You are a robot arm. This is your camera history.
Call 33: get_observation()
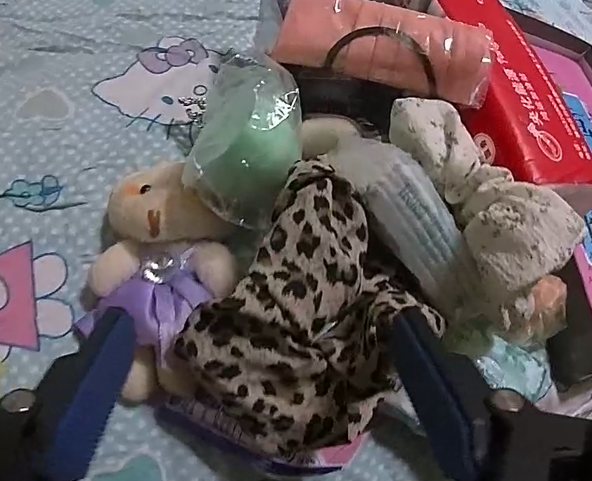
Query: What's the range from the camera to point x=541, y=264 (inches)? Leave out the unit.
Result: 5.1
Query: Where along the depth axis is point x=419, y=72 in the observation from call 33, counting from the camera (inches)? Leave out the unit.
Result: 6.5
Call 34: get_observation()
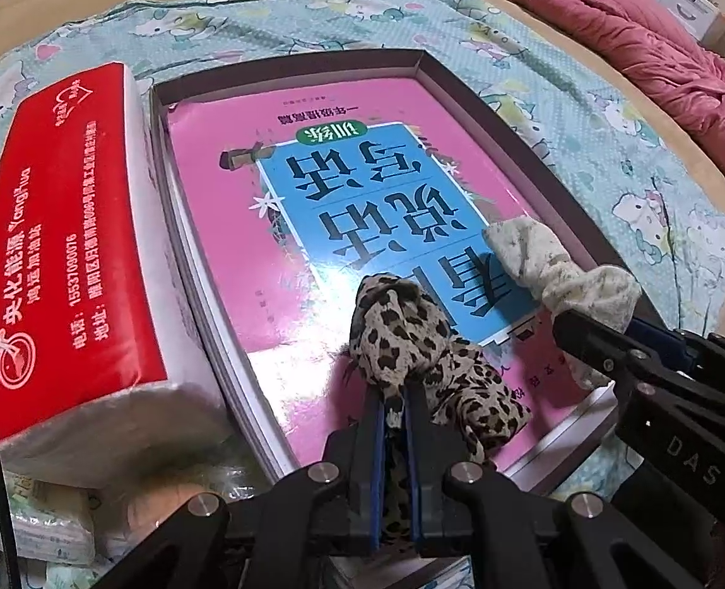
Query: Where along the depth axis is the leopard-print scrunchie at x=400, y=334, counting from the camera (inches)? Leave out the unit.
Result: 4.8
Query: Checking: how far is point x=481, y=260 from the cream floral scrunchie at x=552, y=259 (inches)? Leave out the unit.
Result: 1.9
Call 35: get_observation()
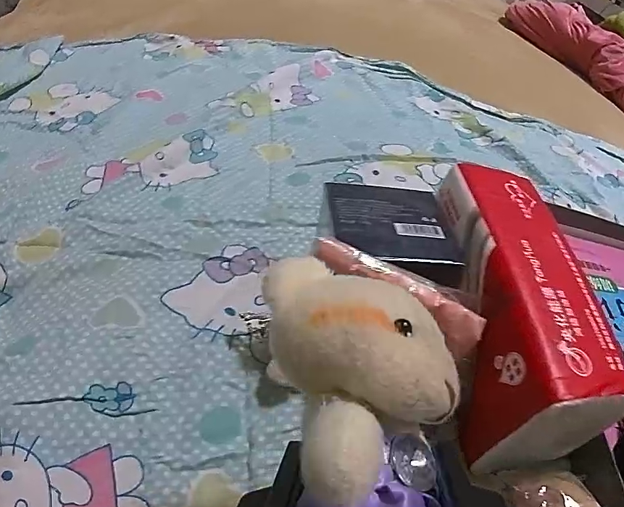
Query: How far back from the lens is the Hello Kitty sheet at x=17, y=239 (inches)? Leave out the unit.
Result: 10.7
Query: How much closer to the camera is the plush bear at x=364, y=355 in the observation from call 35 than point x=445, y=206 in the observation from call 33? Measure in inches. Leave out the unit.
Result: 2.7
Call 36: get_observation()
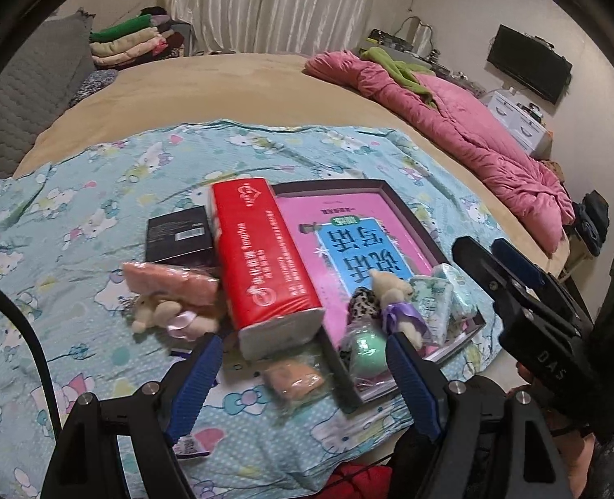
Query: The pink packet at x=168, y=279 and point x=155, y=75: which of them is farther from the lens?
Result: point x=155, y=75
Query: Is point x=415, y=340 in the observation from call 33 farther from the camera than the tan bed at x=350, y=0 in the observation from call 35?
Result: No.
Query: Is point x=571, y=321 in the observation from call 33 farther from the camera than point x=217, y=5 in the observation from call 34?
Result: No.
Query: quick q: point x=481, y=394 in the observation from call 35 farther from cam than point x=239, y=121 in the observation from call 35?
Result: No.
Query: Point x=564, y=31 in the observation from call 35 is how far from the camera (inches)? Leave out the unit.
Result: 36.5
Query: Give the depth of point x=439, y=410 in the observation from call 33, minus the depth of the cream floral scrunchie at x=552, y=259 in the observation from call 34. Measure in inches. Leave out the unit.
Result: -3.6
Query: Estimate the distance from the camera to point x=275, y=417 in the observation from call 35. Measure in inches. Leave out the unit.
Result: 8.8
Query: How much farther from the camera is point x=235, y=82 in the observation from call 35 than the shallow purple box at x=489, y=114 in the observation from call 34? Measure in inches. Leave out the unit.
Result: 8.5
